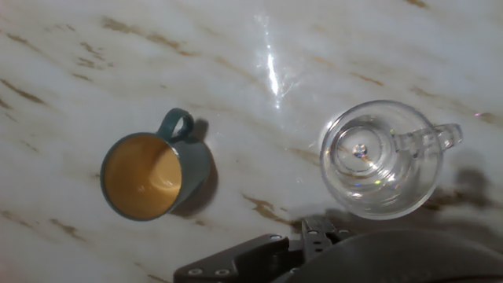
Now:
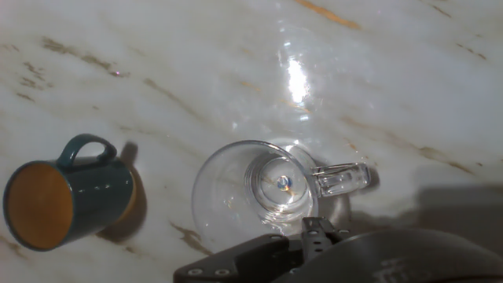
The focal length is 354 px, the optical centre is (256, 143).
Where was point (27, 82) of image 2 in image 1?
[84, 63]
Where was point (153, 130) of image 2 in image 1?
[224, 106]
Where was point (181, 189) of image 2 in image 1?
[254, 162]
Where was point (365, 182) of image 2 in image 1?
[459, 141]
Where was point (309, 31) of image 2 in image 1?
[379, 11]
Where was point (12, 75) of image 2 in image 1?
[68, 55]
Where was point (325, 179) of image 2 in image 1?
[426, 138]
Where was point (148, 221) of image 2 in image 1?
[220, 194]
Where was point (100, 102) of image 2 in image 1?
[167, 81]
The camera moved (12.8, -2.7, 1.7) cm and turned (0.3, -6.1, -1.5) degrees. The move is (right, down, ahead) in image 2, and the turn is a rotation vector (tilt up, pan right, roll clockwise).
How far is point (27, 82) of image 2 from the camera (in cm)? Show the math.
Match in image 1: (84, 63)
Lens distortion: small
With the camera's turn undone = (84, 63) rotated by (-0.3, 6.1, 1.5) degrees = (131, 65)
Shift in x = 131 - 27 = 104 px
Pixels from centre = 131 - 256 = -125 px
Depth = (focal length · move right - pixels from centre · move ahead) / shift = (354 · 12.8 - (-125) · 1.7) / 104 = (4531.2 - (-212.5)) / 104 = 4743.7 / 104 = 45.6 cm
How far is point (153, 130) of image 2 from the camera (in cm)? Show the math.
Match in image 1: (224, 106)
Lens distortion: small
With the camera's turn undone = (224, 106) rotated by (-0.3, 6.1, 1.5) degrees = (263, 108)
Shift in x = 263 - 153 = 110 px
Pixels from centre = 263 - 256 = 7 px
Depth = (focal length · move right - pixels from centre · move ahead) / shift = (354 · 12.8 - 7 · 1.7) / 110 = (4531.2 - 11.9) / 110 = 4519.3 / 110 = 41.1 cm
